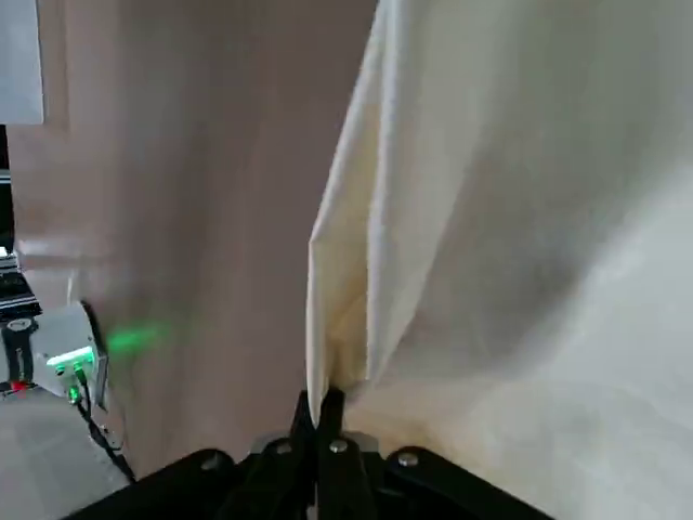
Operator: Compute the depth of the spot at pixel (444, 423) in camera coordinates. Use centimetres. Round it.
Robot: 20 centimetres
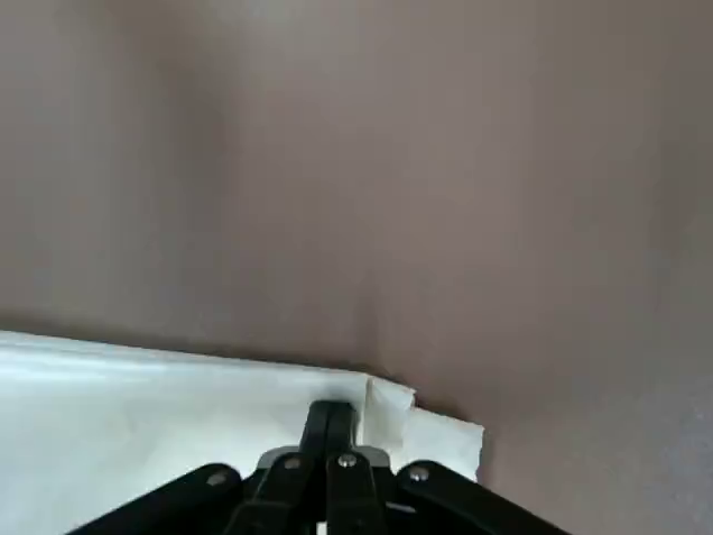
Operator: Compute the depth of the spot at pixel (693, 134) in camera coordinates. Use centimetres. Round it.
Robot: 15 centimetres
